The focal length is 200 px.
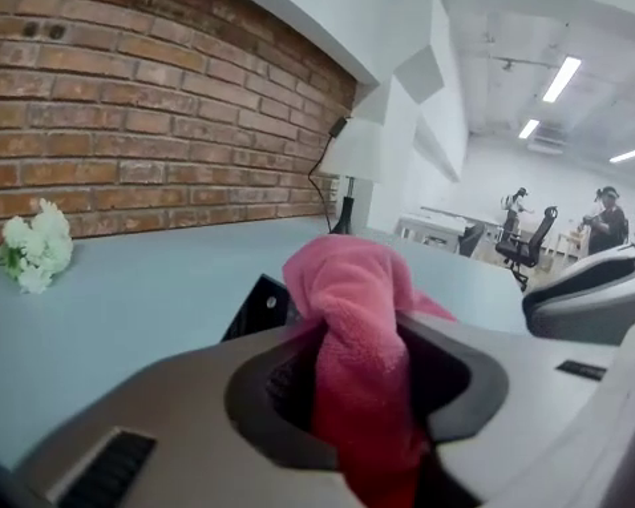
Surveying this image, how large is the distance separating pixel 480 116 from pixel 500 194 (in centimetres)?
177.9

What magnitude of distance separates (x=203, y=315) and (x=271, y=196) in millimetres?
520

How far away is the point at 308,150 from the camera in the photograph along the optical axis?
0.727m

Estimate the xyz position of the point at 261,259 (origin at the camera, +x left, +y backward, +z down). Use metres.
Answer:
(0.119, -0.425, 0.014)

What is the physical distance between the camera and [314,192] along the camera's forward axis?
830 mm

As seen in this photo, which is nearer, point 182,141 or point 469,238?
point 182,141

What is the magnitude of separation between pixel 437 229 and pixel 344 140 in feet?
2.808

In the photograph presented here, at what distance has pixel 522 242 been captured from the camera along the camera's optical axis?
1.836m

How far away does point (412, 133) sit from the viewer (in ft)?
3.039

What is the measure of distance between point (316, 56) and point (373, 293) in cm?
88.4

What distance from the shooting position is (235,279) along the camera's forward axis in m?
0.346

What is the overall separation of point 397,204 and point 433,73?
2.460ft

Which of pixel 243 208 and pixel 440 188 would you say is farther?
pixel 440 188

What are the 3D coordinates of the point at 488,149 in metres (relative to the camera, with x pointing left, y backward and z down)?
(-3.543, -2.870, -2.092)

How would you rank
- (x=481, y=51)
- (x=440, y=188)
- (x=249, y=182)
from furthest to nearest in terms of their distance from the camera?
1. (x=440, y=188)
2. (x=481, y=51)
3. (x=249, y=182)

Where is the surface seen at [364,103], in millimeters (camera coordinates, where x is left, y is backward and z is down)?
(-199, -740, -693)

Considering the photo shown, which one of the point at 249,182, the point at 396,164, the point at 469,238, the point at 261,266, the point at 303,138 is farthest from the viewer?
the point at 469,238

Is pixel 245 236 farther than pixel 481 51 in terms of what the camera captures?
No

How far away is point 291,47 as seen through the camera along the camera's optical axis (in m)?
0.464

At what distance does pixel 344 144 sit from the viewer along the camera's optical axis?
1.545 ft

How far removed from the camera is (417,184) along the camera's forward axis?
1916mm

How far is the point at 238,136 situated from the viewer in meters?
0.518

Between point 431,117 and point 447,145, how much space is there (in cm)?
95.2
